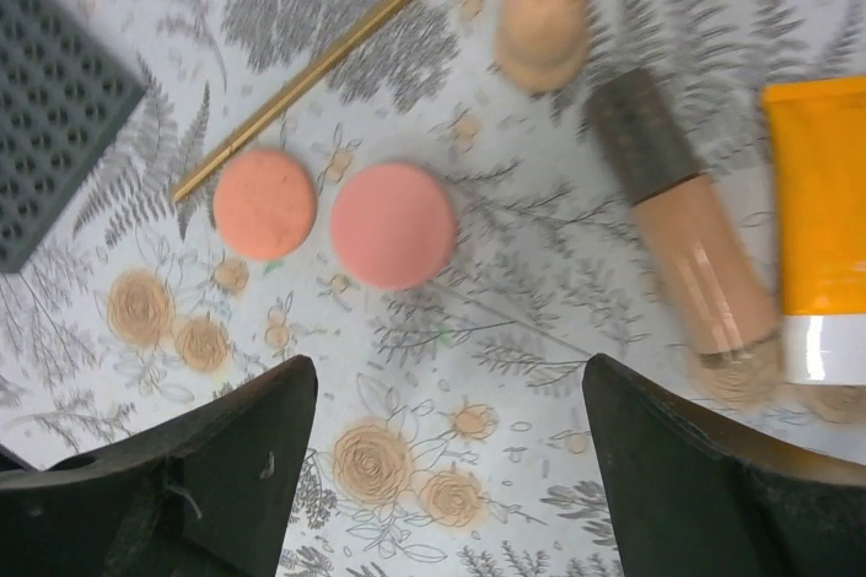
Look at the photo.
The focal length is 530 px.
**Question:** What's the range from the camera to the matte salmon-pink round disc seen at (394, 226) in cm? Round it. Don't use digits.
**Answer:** Twenty-three centimetres.

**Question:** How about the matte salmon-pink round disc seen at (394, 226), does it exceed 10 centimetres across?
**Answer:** No.

